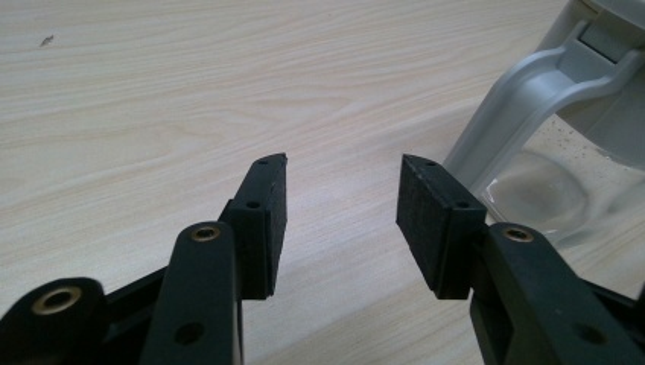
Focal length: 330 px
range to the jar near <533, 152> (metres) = 0.223
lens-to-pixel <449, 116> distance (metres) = 0.239
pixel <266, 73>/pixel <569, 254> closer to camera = pixel <569, 254>
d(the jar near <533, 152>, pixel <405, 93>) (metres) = 0.098
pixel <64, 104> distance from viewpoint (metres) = 0.209
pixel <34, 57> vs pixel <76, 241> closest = pixel <76, 241>
